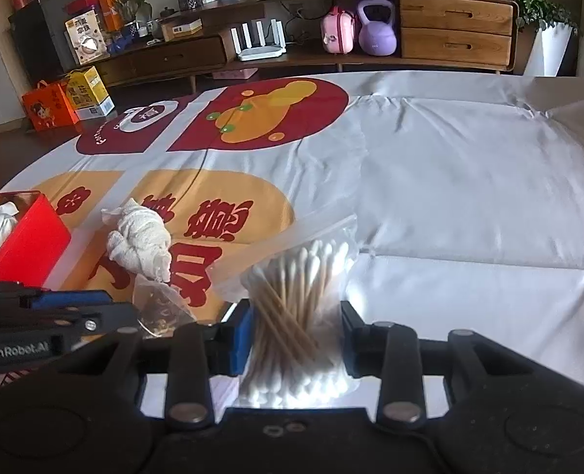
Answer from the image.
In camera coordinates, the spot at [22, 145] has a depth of 1.99 meters.
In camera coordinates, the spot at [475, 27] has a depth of 1.20 meters.
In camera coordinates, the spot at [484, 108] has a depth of 0.40 meters.
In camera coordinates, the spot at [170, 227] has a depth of 0.33 meters.
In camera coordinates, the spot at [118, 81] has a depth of 1.86 meters.
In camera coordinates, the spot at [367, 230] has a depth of 0.29 meters.
